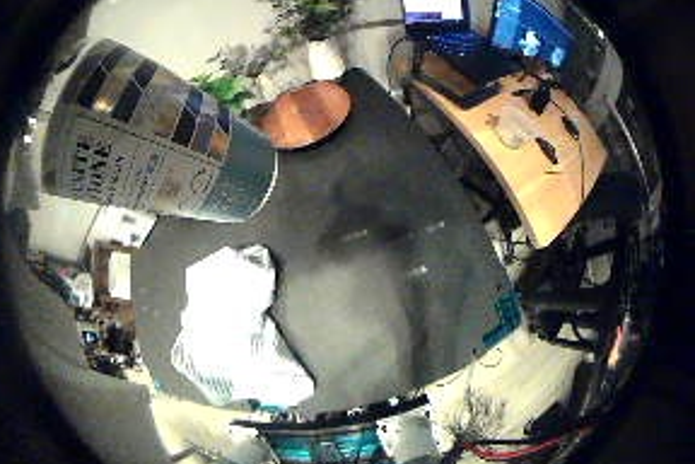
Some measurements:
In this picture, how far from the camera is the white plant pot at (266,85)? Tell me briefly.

The white plant pot at (266,85) sits about 0.447 metres away.

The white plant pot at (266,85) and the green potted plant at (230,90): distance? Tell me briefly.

~0.171 metres

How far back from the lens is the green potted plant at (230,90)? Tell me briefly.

About 0.322 metres from the camera.

